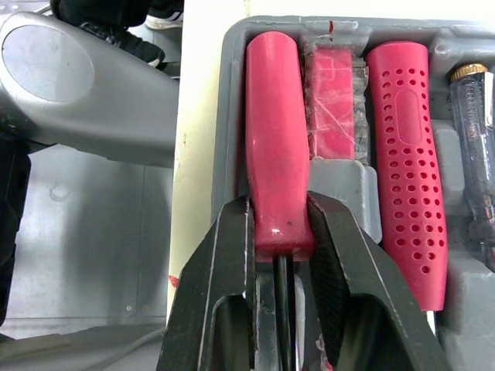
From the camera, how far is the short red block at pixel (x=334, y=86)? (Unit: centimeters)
About 11.3 cm
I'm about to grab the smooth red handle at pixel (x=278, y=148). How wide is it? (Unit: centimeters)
About 2.0 cm
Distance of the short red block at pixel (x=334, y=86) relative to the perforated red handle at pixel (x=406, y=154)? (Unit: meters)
About 0.036 m
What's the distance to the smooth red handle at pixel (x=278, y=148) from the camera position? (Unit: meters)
About 0.093 m
